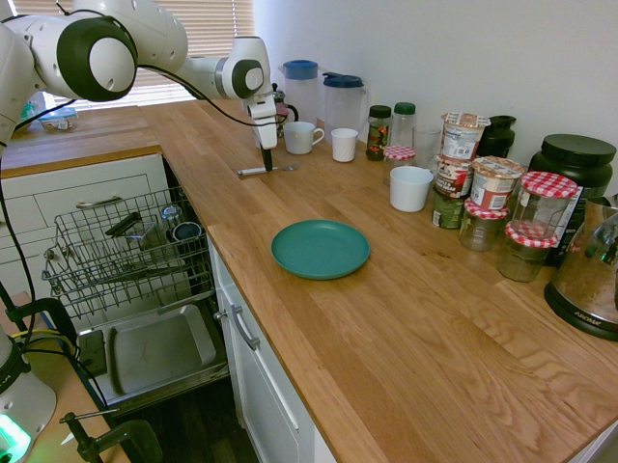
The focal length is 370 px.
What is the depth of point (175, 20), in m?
0.64
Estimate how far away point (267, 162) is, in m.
1.07
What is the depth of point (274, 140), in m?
0.95
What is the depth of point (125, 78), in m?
0.52
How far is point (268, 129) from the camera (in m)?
0.93
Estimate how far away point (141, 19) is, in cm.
57.5
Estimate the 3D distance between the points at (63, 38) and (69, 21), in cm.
3.3
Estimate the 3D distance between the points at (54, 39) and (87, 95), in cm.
7.1
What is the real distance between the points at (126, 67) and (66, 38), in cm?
7.2
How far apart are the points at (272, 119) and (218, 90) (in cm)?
14.6
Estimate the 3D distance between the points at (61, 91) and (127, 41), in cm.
11.6
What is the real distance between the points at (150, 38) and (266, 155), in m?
0.48
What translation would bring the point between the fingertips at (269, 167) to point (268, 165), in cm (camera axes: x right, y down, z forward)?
-0.1, -0.3, -1.7
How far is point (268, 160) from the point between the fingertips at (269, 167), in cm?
3.2
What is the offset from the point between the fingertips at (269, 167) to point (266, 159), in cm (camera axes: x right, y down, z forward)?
-0.8, -1.6, -3.3
